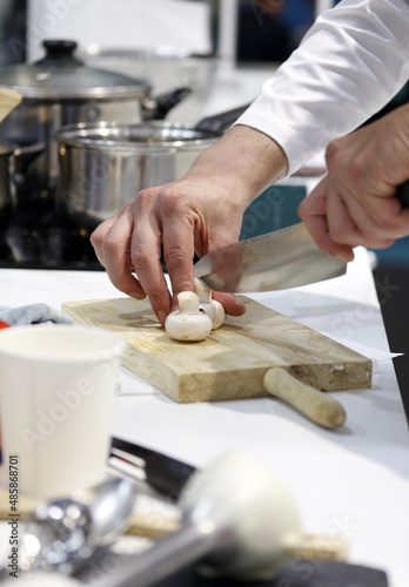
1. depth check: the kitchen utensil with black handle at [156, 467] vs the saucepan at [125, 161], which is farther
the saucepan
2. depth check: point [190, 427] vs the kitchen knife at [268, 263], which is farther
the kitchen knife at [268, 263]
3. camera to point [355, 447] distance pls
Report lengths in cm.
around 107.6cm
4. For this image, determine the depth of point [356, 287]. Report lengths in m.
around 1.569m
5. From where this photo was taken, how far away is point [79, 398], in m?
around 0.932m
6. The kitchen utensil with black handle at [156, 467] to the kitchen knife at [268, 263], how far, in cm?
around 37.7cm
